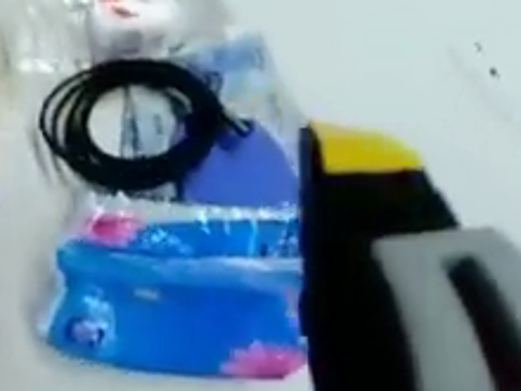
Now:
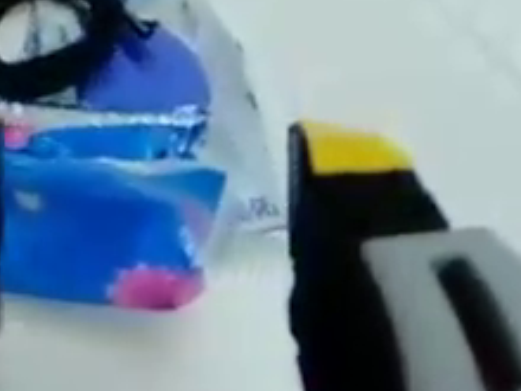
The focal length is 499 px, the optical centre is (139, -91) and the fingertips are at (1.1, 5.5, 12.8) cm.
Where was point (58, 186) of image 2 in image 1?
[170, 277]
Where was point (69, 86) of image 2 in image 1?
[170, 180]
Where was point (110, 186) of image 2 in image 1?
[219, 277]
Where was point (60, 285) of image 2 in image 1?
[176, 362]
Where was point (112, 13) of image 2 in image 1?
[211, 111]
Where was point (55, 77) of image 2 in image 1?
[158, 172]
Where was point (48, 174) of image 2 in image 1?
[159, 265]
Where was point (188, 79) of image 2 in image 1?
[277, 172]
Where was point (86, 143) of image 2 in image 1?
[195, 239]
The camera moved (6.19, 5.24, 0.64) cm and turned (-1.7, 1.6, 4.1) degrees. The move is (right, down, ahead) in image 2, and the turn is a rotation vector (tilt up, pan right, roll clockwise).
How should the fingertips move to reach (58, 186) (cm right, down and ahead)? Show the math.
Match in image 1: (170, 277)
Lens distortion: too large to triangulate
Depth ≈ 18.3 cm
Right of the camera ≈ -3.4 cm
Down from the camera ≈ 11.5 cm
Offset = (right, down, depth) - fingertips = (-3.4, 11.5, 18.3) - (1.1, 5.5, 12.8) = (-4.5, 6.0, 5.5) cm
Would closing now pinch that exact spot? no
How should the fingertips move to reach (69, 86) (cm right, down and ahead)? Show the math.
Match in image 1: (170, 180)
Lens distortion: too large to triangulate
Depth ≈ 26.3 cm
Right of the camera ≈ -3.8 cm
Down from the camera ≈ 9.8 cm
Offset = (right, down, depth) - fingertips = (-3.8, 9.8, 26.3) - (1.1, 5.5, 12.8) = (-4.9, 4.3, 13.5) cm
Would closing now pinch that exact spot? no
